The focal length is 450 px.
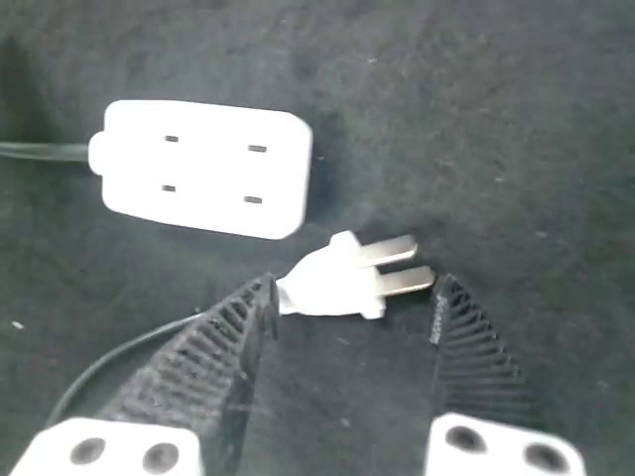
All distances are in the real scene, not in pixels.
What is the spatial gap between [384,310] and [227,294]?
0.148 ft

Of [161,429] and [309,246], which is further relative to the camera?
[309,246]

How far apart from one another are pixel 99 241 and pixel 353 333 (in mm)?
79

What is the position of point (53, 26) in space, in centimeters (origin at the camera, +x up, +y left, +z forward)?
(5.7, 7.2, 12.6)

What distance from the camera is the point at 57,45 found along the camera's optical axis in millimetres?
127

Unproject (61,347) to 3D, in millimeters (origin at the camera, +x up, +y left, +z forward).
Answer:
(-36, 77, 140)

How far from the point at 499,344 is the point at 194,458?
0.218 feet

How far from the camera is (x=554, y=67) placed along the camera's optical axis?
11.3 centimetres

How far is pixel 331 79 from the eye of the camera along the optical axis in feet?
0.39

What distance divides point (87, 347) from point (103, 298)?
17mm

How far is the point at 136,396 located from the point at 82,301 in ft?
0.21

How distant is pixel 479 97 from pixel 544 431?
0.08m

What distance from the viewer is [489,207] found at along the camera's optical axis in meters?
0.12

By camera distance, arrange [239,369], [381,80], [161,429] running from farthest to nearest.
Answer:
[381,80]
[239,369]
[161,429]

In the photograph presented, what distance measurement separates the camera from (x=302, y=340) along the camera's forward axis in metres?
0.13

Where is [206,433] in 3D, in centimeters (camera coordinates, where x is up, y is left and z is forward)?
(-3.5, 1.8, 7.9)

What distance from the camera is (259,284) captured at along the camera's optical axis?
0.12 m

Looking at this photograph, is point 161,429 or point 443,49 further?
point 443,49

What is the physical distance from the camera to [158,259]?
132 millimetres

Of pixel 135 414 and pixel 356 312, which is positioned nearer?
pixel 135 414

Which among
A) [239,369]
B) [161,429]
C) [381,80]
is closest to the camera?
[161,429]

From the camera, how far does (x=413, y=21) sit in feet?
0.38

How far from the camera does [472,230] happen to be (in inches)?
4.75
